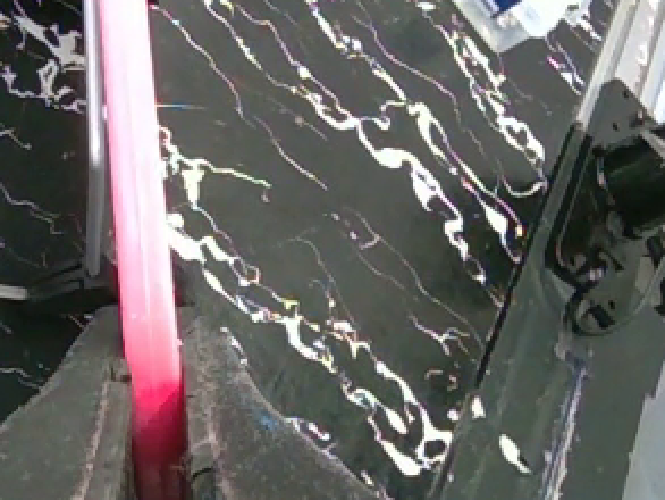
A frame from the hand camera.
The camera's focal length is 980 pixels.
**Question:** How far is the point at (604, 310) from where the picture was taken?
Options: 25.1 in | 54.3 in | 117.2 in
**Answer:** 25.1 in

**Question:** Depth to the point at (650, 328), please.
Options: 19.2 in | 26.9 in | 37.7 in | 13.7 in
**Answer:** 26.9 in

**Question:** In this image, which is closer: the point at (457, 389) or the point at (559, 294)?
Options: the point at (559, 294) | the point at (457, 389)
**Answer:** the point at (457, 389)

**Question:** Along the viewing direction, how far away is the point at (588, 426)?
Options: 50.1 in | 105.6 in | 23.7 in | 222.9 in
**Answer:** 23.7 in

